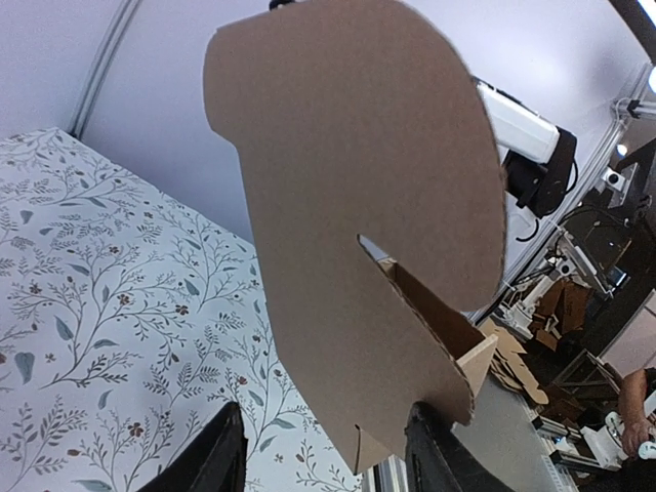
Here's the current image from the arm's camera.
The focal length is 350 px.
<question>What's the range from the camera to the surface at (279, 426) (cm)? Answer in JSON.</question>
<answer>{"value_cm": 33.8}</answer>
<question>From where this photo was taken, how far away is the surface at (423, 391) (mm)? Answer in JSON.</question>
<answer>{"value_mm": 88}</answer>
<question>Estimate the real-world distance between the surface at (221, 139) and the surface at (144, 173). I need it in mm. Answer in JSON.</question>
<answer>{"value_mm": 190}</answer>
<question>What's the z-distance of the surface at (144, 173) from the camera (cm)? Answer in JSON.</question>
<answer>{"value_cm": 65.9}</answer>
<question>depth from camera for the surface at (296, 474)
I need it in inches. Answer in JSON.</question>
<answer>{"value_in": 11.6}</answer>
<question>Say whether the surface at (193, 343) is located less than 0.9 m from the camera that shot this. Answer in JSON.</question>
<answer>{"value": true}</answer>
